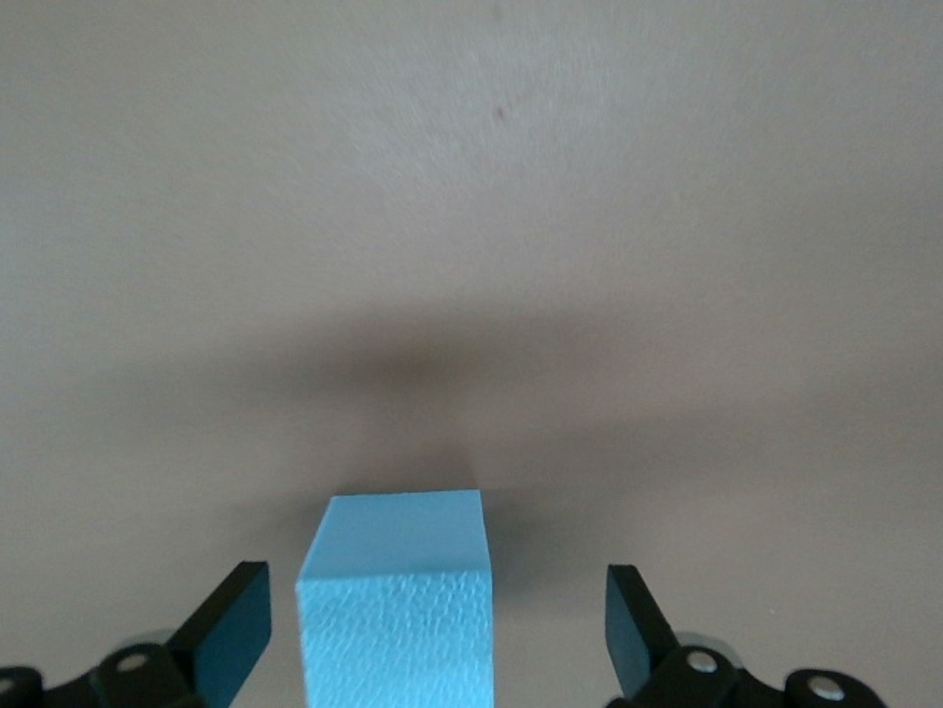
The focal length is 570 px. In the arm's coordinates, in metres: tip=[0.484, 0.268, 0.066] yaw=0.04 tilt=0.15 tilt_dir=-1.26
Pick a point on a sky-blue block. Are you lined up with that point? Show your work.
Sky-blue block: pixel (394, 581)
Where the gripper would land: (440, 576)
Offset right in the image ≈ -0.012 m
Offset up in the image ≈ 0.006 m
Image right, in the arm's axes = (cos(yaw), sin(yaw)) = (cos(0.04), sin(0.04)) = (0.999, 0.040)
Image up, in the arm's axes = (-sin(yaw), cos(yaw)) = (-0.040, 0.999)
Move = offset right × image right + offset up × image up = -0.012 × (0.999, 0.040) + 0.006 × (-0.040, 0.999) = (-0.012, 0.006) m
Target = tip + move = (0.484, 0.268) + (-0.012, 0.006) = (0.472, 0.274) m
Distance to move = √((-0.012)² + 0.006²) = 0.013 m
Lined up (within 0.02 m)? 0.013 < 0.02, so yes
